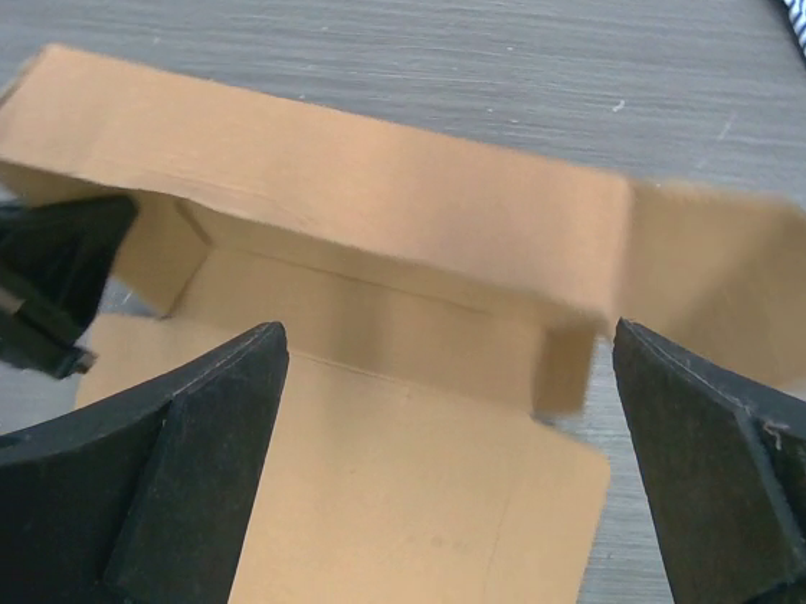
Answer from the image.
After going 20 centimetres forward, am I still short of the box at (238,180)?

no

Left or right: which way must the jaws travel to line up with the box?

left

